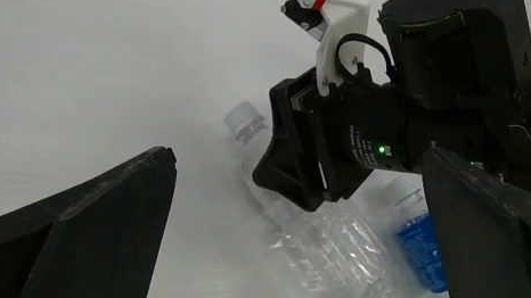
Do you know how far the fingertips are from the bottle at pixel (334, 254) (centimeters)?
30.7 centimeters.
After going 26 centimeters forward, am I still short of the white cap at pixel (243, 114)?
No.
Operator question: is the white cap at pixel (243, 114) to the gripper's left in this view?
Yes.
